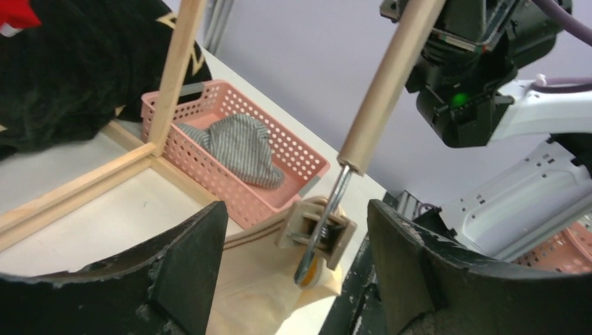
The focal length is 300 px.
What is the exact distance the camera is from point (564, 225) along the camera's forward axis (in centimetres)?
69.1

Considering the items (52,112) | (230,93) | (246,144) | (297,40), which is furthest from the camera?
(297,40)

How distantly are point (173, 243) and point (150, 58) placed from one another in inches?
18.66

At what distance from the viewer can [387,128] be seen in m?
0.810

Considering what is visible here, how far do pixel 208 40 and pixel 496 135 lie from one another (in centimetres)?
85.2

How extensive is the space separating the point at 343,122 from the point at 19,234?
28.06 inches

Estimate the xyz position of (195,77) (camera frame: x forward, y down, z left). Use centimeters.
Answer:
(56.4, -17.1, 19.8)

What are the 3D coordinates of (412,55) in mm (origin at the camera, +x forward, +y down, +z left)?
(119, -45, -44)

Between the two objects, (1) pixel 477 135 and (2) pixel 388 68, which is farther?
(1) pixel 477 135

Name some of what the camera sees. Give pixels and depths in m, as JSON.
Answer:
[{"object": "grey-and-white striped underwear", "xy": [241, 148], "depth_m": 0.545}, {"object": "pink basket", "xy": [300, 157], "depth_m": 0.618}]

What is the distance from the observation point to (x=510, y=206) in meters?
0.446

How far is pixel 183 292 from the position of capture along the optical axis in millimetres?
100

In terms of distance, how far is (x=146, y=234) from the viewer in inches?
15.86

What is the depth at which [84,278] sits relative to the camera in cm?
6.5

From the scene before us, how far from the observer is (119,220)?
39.8 cm

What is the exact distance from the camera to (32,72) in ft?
1.136

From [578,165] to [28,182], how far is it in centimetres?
71.3

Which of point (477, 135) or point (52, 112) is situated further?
point (52, 112)
